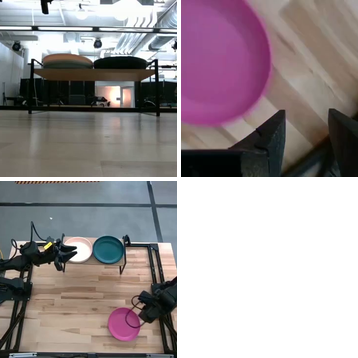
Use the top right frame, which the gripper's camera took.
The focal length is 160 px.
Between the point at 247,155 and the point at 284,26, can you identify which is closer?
the point at 247,155

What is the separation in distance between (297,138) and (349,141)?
0.706ft

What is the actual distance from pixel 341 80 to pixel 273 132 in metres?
0.207

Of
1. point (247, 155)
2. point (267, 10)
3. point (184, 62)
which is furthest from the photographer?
point (184, 62)

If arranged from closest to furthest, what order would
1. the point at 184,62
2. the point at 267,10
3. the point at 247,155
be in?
the point at 247,155 → the point at 267,10 → the point at 184,62

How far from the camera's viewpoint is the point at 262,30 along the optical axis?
0.231 m

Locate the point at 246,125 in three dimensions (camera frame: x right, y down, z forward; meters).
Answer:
(-0.037, 0.062, 0.275)

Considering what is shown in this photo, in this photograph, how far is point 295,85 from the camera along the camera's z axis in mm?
250

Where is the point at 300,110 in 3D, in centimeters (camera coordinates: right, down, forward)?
(5.1, 3.6, 25.9)

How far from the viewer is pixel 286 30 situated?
23.1cm

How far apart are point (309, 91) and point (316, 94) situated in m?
0.013

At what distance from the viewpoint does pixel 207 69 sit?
254 millimetres

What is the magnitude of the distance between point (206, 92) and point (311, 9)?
20.0 centimetres

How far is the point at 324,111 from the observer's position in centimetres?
25.6

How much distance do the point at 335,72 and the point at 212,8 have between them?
201 millimetres

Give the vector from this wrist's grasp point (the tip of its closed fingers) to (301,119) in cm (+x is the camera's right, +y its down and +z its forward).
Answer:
(2.8, 3.3, 15.7)

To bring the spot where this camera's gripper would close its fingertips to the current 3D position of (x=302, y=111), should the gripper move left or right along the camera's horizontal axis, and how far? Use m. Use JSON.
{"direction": "right", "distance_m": 0.029}

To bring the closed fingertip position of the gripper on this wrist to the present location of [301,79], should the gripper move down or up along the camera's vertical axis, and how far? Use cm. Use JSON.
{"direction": "up", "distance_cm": 3.3}

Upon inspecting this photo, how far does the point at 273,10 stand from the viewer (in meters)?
0.226

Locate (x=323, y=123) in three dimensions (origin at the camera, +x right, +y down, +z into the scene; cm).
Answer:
(9.2, 5.9, 26.1)

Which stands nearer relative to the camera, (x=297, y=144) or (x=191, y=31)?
(x=191, y=31)

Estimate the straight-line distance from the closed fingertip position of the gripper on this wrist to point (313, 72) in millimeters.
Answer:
148

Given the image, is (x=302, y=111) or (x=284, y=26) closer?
(x=284, y=26)

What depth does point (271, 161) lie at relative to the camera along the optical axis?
64 millimetres

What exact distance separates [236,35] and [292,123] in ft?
0.535

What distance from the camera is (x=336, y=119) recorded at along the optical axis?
0.083m

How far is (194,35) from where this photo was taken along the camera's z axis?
9.61 inches
